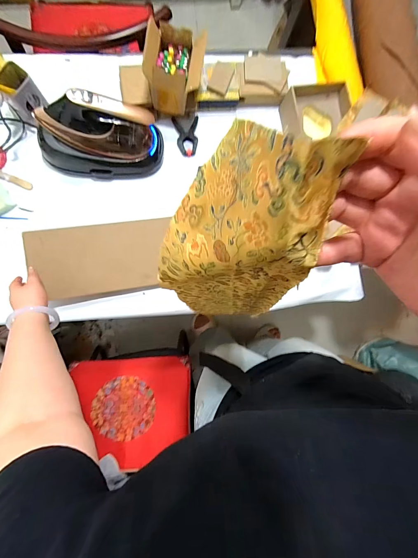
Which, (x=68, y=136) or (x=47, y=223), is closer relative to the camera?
(x=68, y=136)

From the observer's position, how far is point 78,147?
2.105ft

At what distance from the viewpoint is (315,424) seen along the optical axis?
0.23 m

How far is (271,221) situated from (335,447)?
0.18 m

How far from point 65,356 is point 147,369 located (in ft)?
2.08

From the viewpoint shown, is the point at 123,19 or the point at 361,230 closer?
the point at 361,230

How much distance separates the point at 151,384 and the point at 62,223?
0.63 meters

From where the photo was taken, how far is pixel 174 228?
0.700 ft

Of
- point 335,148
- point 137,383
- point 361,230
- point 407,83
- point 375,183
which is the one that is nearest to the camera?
point 335,148

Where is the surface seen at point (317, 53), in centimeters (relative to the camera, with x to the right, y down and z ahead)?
(32.6, -67.7, 82.2)

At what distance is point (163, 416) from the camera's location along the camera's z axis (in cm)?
99.5

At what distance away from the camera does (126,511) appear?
19.8 centimetres

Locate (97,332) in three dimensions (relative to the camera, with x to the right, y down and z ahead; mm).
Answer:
(-581, 275, 1420)

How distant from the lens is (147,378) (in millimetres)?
1017

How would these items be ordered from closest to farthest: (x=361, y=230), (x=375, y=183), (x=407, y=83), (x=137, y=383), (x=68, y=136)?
(x=375, y=183)
(x=361, y=230)
(x=68, y=136)
(x=407, y=83)
(x=137, y=383)

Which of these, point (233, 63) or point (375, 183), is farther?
point (233, 63)

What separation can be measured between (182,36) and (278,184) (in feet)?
2.35

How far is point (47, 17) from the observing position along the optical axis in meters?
0.98

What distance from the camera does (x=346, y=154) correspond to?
0.13 metres

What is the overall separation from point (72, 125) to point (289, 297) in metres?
0.85

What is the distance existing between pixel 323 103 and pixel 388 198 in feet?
2.58

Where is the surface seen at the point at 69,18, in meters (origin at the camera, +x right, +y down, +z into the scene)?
(-0.509, -0.950, 0.998)

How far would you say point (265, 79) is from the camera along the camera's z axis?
0.74m
